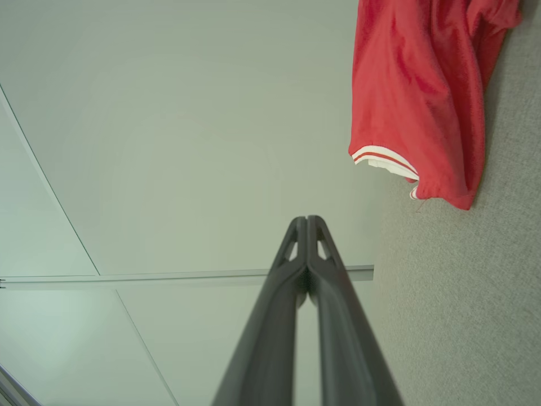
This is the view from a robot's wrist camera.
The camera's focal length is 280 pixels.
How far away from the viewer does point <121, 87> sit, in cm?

64.1

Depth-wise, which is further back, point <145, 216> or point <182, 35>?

point <145, 216>

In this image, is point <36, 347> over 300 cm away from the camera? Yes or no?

no

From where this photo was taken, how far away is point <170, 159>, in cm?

71.7

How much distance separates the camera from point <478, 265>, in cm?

16.9

